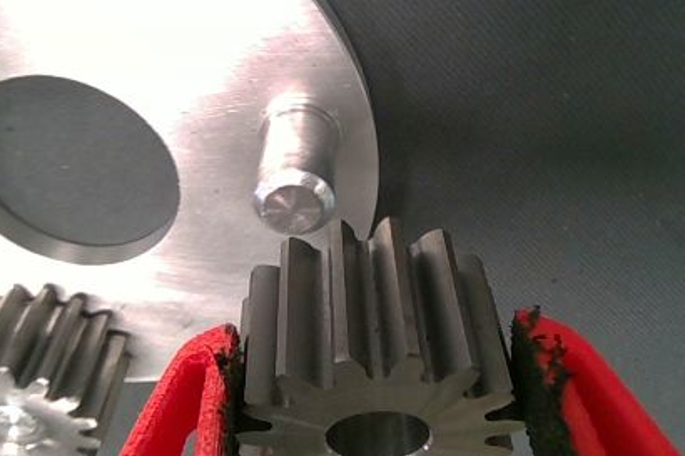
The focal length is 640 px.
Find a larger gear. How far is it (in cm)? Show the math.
Position in the image: (380, 383)
Endpoints: (246, 387), (499, 335)
Span in pixels = sqrt((499 - 246)^2 + (387 - 335)^2) = 258 px
Real span: about 3.5 cm
Depth = focal length * real span / span in pixels = 640 * 3.5 / 258 = 8.7 cm
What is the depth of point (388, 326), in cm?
8.3
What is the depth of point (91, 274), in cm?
15.6
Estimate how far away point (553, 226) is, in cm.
15.4
